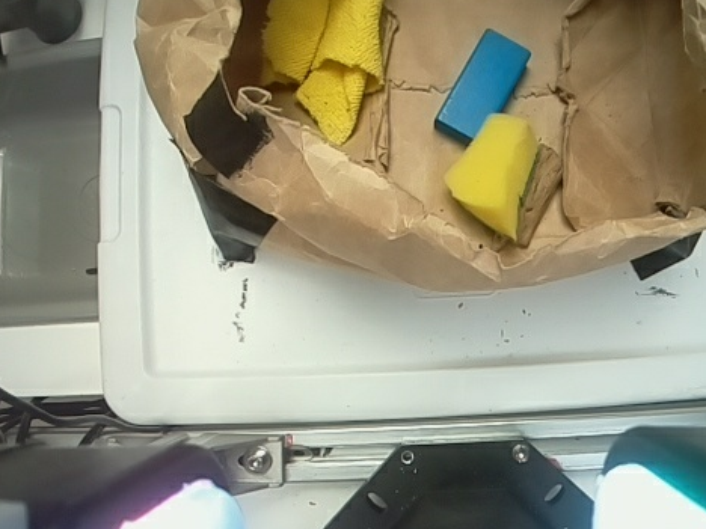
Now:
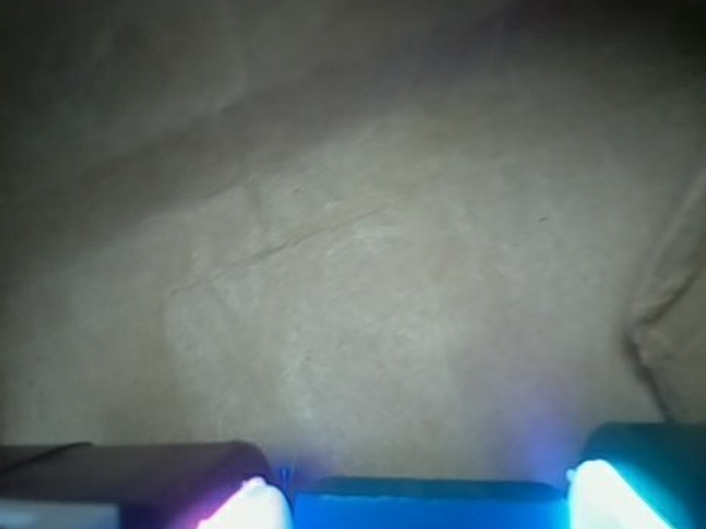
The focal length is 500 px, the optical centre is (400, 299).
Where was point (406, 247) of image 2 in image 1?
out of view
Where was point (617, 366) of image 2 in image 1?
[547, 40]
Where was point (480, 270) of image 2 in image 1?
[524, 9]
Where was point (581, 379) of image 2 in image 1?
[538, 39]
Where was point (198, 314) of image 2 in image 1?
out of view
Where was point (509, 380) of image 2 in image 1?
[522, 35]
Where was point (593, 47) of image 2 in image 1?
out of view
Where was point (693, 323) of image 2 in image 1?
[566, 35]
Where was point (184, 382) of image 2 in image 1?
[447, 11]
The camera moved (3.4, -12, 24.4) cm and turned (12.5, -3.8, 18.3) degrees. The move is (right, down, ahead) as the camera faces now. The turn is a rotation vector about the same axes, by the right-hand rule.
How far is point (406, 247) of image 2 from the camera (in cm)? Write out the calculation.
Match in image 1: out of view, so can't triangulate
Depth by eye ≈ 7.2 cm
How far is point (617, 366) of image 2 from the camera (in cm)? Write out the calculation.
Match in image 1: (547, 40)
Lens distortion: too large to triangulate
Depth by eye ≈ 6.6 cm
